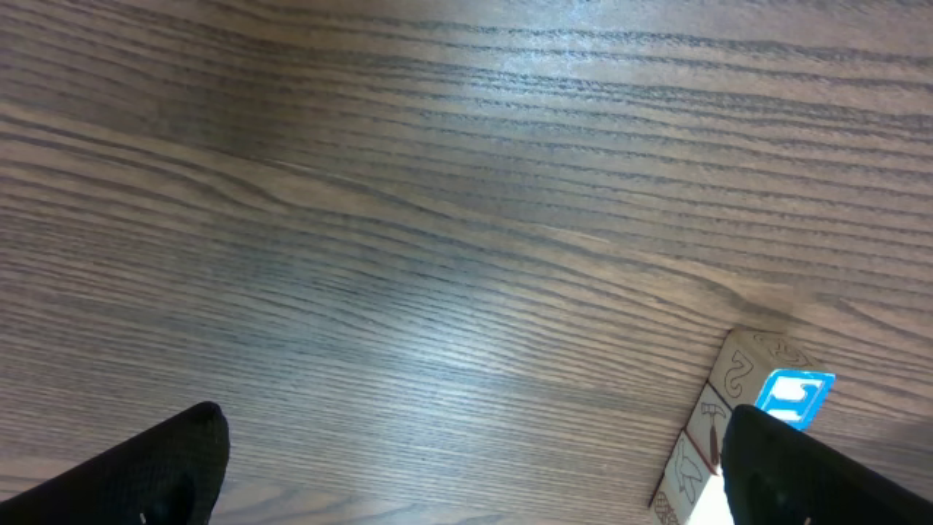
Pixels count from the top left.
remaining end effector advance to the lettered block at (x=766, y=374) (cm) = 8.3
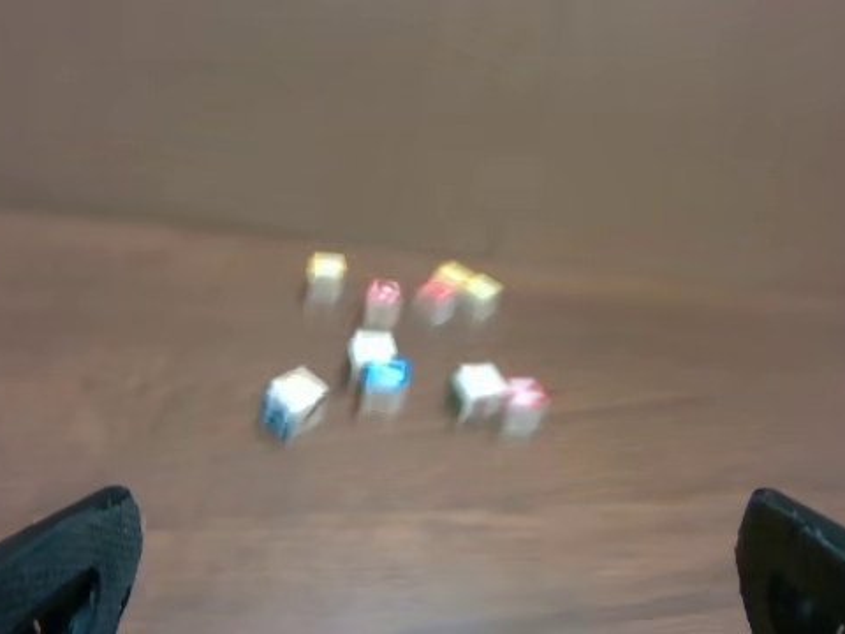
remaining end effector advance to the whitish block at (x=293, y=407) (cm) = 24.3
